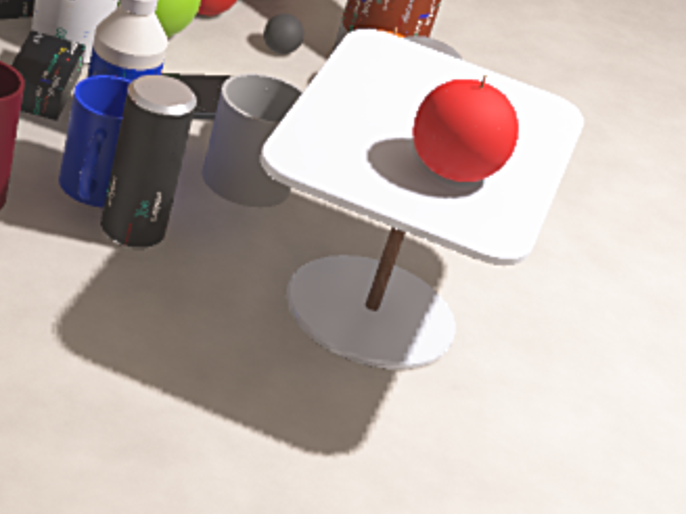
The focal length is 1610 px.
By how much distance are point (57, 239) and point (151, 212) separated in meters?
0.079

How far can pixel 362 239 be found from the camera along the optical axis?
1.377 m

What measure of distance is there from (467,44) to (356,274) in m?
0.488

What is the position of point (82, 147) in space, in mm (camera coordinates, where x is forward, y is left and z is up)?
(1287, 209, 88)

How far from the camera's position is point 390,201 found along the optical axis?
1105 millimetres

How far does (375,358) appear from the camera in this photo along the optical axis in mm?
1233

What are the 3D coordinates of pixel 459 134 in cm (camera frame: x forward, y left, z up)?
(110.5, -7.8, 8.2)

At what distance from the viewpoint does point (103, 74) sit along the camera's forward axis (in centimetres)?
135.2

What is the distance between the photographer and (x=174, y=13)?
1.529 meters

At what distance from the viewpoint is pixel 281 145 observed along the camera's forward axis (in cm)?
112.8

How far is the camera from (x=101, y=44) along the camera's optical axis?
1.343 m

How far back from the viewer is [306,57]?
1615 mm
